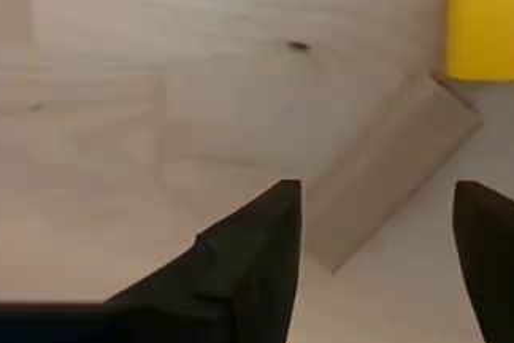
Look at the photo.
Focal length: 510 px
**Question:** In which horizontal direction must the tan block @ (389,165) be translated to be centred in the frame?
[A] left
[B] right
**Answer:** A

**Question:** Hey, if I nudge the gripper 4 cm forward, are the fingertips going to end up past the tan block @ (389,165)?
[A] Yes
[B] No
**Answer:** B

